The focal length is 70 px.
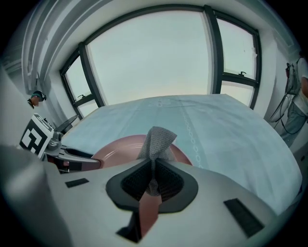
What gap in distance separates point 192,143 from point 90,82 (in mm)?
1411

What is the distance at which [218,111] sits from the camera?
0.272 m

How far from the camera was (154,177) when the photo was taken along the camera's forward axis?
0.098 meters

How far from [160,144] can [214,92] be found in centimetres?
96.0

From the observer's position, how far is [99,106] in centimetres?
104.3

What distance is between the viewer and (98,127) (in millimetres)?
343

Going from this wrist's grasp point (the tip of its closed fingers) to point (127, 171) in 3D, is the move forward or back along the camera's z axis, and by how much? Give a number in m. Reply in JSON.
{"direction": "back", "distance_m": 0.043}

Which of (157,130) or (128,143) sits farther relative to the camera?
(128,143)

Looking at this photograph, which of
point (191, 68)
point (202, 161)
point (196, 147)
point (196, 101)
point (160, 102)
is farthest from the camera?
point (191, 68)

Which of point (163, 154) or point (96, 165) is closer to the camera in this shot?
point (163, 154)

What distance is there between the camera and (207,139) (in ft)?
0.592

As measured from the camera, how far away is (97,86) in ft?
3.030

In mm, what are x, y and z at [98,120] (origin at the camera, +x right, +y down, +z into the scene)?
(-385, -22, 437)

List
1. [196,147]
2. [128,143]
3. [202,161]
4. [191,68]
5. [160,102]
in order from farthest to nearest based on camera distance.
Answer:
[191,68], [160,102], [128,143], [196,147], [202,161]

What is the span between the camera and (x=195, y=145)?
17.5 centimetres

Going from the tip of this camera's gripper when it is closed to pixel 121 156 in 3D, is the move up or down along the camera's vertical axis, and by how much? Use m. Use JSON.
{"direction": "down", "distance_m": 0.038}

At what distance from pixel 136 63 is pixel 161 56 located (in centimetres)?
30.5

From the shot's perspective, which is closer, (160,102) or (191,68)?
(160,102)

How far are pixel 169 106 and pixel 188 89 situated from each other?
0.597 meters

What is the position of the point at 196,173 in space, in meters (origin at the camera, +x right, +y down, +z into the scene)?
(0.040, 0.048, 0.054)

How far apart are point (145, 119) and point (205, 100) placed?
0.389 m

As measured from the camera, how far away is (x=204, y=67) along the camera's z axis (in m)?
0.591

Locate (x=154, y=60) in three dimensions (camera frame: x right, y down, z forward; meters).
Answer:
(0.008, -0.687, 0.665)

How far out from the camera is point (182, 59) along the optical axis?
0.606 m

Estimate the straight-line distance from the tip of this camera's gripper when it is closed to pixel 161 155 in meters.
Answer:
0.019

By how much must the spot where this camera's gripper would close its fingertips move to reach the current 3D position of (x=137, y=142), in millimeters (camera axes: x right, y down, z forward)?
(-38, 0, 89)

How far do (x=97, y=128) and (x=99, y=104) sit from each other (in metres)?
0.977
